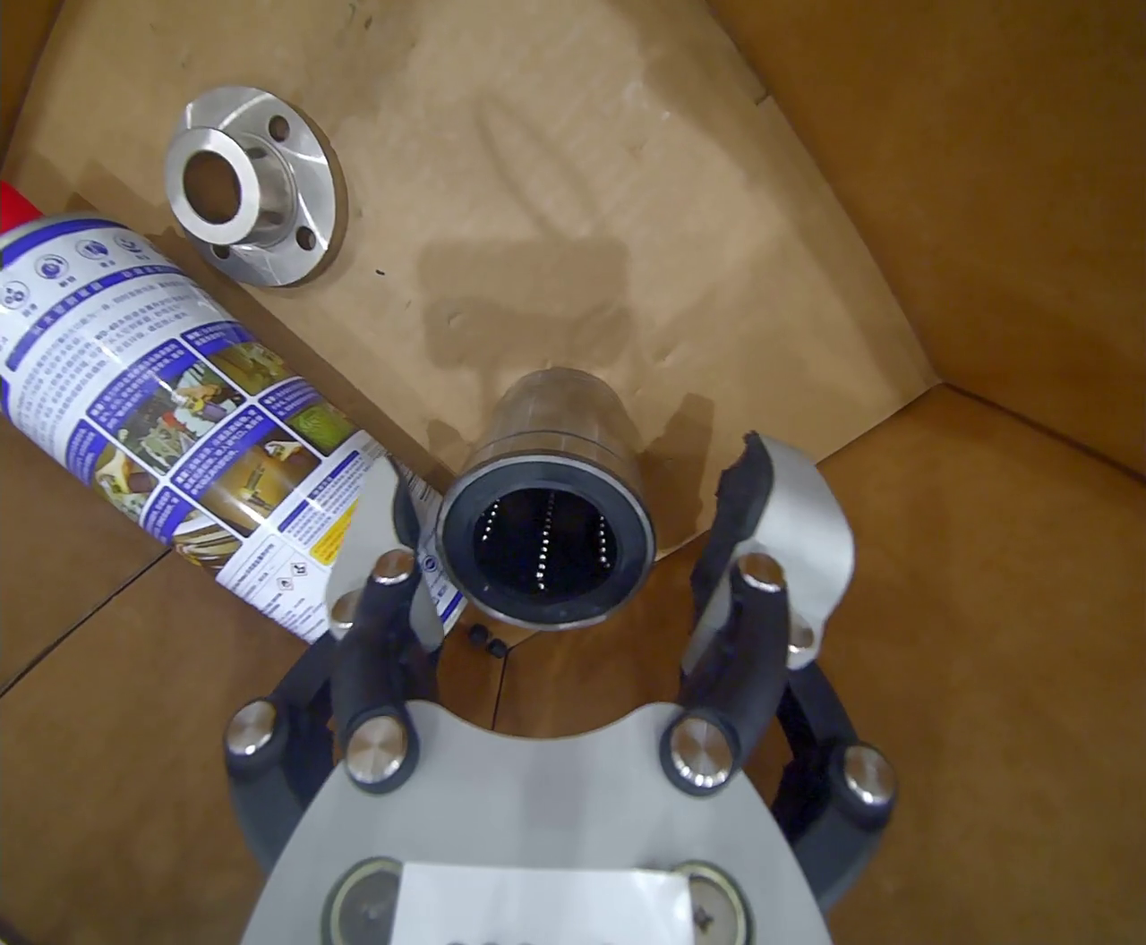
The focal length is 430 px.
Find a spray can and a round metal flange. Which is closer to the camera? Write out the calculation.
Spray can: at (125, 369), depth ≈ 10.3 cm
Round metal flange: at (269, 231), depth ≈ 12.5 cm
Comparison: 10.3 < 12.5
Closer: spray can
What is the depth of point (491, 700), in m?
0.191
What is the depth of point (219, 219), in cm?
12.0
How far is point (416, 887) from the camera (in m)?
0.047
